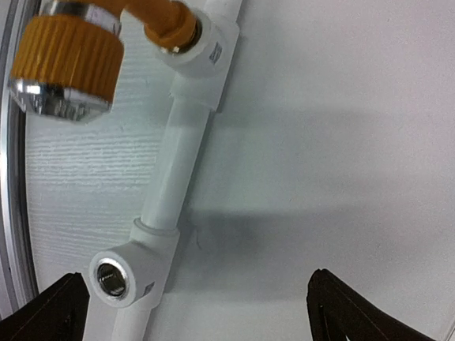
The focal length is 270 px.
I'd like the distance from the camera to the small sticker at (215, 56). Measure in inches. 5.9
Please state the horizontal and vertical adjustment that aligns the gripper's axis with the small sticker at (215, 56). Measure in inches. 0.3 to the right; 2.8 up
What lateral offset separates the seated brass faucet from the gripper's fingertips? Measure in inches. 1.4 to the left
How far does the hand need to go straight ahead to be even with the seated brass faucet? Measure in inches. 0.4
